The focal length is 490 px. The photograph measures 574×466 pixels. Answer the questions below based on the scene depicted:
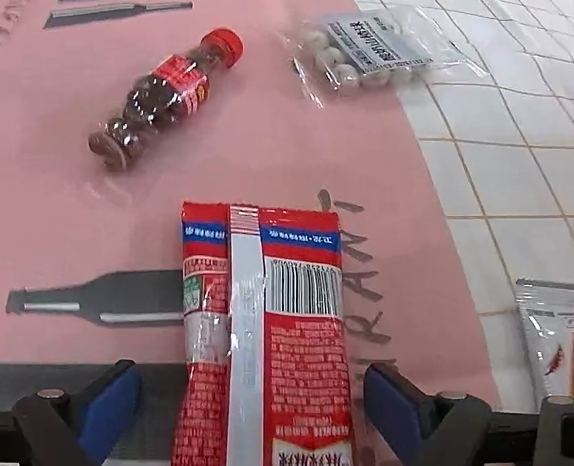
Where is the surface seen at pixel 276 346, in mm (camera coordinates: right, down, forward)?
(-3, 36, 154)

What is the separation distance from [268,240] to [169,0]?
218 millimetres

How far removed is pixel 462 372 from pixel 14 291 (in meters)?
0.175

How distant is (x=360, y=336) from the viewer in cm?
17.4

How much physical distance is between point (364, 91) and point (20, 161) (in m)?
0.181

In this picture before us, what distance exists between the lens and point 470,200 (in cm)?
21.9

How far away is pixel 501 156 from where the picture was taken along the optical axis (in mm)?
240

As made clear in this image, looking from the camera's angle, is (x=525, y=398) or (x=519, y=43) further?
(x=519, y=43)

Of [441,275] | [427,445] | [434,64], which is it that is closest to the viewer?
[427,445]

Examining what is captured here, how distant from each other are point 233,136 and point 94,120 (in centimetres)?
7.2

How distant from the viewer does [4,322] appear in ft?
0.531

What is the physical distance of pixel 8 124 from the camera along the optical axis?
223 millimetres

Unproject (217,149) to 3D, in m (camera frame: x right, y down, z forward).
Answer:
(-0.031, -0.038, 0.221)

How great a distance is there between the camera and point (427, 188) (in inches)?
8.66

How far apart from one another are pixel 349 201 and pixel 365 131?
1.86 inches

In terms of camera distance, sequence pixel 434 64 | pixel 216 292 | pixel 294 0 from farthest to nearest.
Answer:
pixel 294 0 → pixel 434 64 → pixel 216 292

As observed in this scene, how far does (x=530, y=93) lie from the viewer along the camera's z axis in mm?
281

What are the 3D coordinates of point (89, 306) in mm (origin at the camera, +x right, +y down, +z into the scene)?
(-73, 27, 170)

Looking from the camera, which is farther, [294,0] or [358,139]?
[294,0]

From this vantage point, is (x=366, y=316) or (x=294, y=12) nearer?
(x=366, y=316)

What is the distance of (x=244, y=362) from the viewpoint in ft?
0.485

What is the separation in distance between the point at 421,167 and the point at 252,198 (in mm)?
84

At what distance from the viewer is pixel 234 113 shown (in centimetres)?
23.7
